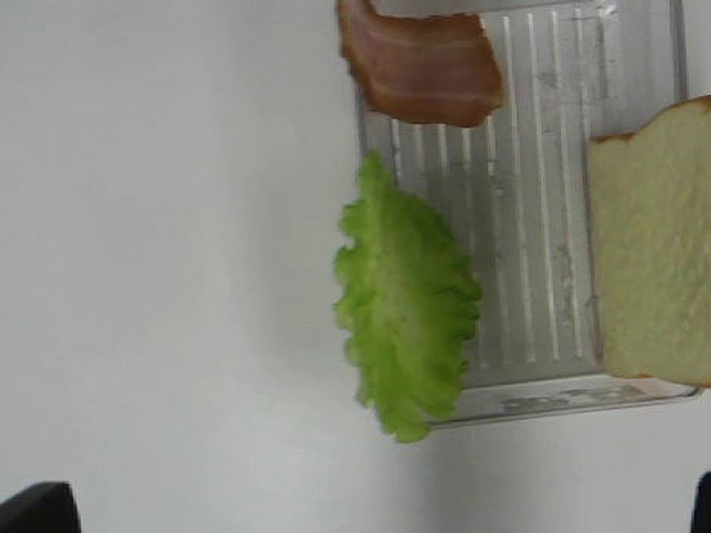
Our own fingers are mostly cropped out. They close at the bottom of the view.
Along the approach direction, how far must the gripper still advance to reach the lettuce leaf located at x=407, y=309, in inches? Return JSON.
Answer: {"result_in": 8.1}
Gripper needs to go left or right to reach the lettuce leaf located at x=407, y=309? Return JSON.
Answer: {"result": "right"}
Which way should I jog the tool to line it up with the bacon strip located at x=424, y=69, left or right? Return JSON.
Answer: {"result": "right"}
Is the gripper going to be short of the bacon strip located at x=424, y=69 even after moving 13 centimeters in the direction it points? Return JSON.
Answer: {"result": true}
